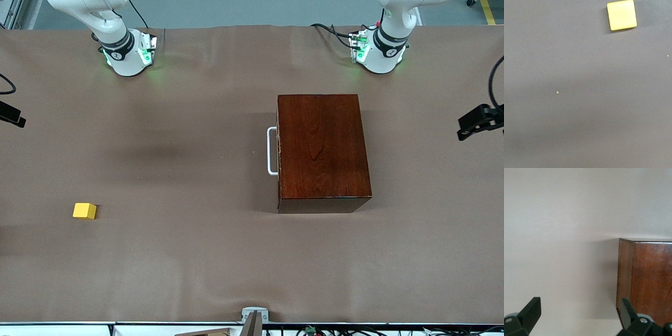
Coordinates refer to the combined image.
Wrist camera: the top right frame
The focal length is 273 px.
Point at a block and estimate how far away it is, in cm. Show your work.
Position in the image: (621, 15)
Opposite edges: (619, 0), (624, 29)
Span in the image = √((624 − 619)² + (29 − 0)²) = 29 px
Actual span ≈ 5.2 cm
Depth = focal length × actual span ÷ span in the image = 273 × 5.2 ÷ 29 = 49.0 cm
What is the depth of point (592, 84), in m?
0.58
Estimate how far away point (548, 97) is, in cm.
58.4
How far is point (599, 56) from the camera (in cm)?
56.5
